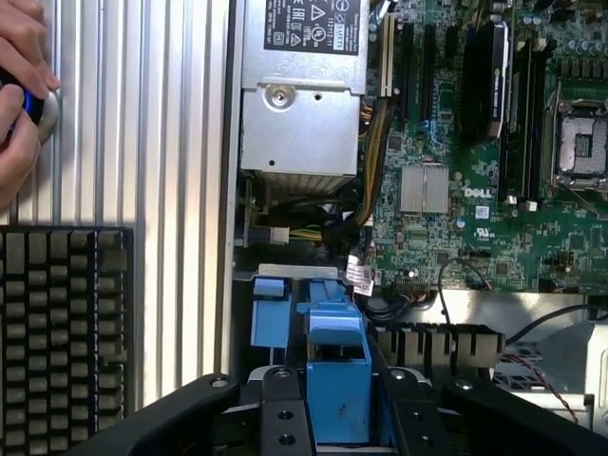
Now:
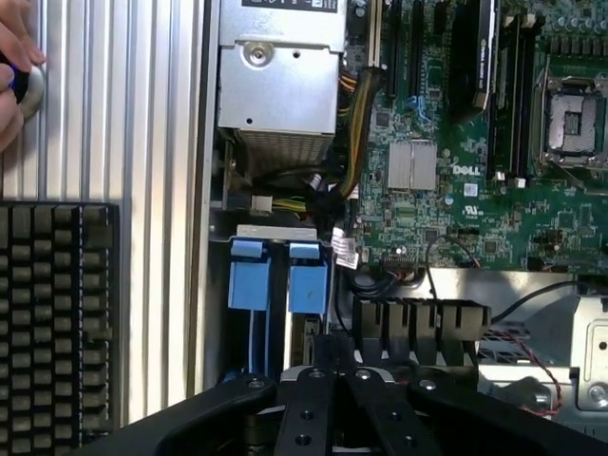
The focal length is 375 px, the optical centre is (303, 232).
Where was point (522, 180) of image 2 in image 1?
[534, 204]
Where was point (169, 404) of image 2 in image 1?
hidden
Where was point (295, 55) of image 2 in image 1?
[317, 97]
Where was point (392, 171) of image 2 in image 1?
[405, 195]
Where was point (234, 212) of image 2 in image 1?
[253, 245]
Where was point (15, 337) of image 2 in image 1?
[32, 362]
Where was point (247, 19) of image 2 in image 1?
[269, 62]
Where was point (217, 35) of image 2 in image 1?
[239, 78]
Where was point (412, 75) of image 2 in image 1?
[424, 98]
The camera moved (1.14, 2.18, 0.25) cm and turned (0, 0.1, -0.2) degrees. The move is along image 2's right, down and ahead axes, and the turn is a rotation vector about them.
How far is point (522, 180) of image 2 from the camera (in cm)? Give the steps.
Match in image 1: (534, 204)
Lens distortion: small
Without the rotation = (534, 204) rotated by (0, -0.1, 0.2) degrees = (533, 205)
Disparity in y = 205 - 180 = 25 px
Pixels from centre = 205 - 232 = -27 px
Depth = (focal length * move down - pixels from centre * move ahead) / disparity = (375 * 2.18 - (-27) * 0.25) / 25 = (817.5 - (-6.75)) / 25 = 824.25 / 25 = 33.0 cm
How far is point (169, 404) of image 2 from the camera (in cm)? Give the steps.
Match in image 1: hidden, so can't triangulate
Depth ≈ 37.3 cm
